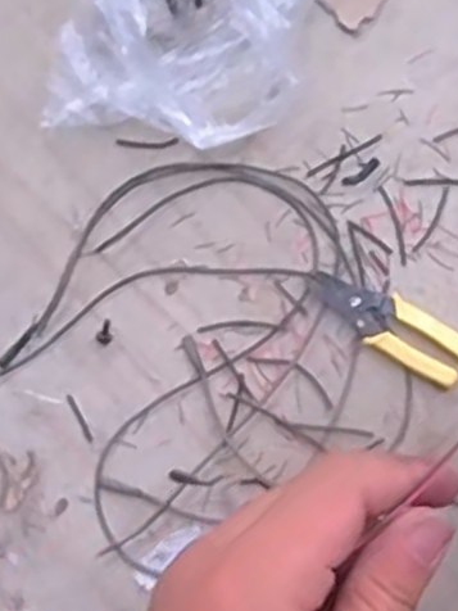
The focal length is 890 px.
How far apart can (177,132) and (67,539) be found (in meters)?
0.38

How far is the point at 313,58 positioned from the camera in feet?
2.83

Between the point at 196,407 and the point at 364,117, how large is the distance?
318mm

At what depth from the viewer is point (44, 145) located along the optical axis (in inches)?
34.86

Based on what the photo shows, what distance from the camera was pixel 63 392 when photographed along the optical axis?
2.725 feet

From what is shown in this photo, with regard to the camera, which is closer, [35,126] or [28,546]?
[28,546]

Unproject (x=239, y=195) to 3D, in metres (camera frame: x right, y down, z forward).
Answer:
(0.011, -0.104, 0.850)

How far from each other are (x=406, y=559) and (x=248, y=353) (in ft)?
1.91

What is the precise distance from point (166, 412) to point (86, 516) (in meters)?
0.11

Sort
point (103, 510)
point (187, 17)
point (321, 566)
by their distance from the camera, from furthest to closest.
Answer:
point (187, 17)
point (103, 510)
point (321, 566)

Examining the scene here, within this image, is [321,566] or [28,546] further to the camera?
[28,546]

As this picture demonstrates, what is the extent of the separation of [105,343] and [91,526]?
0.16 m

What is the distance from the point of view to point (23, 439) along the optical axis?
82.4 cm

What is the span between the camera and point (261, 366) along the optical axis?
2.672 feet

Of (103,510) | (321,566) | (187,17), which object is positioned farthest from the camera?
(187,17)

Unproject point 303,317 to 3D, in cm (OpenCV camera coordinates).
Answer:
(7.0, 1.2, 81.8)

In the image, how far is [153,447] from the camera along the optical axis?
814 millimetres

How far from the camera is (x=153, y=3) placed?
34.85 inches

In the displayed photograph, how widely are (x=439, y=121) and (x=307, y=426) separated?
12.58 inches

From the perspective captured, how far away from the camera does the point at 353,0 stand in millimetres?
866

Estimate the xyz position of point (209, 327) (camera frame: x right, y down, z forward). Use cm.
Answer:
(-1.6, 2.1, 82.8)

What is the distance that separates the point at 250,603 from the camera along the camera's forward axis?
0.21 m
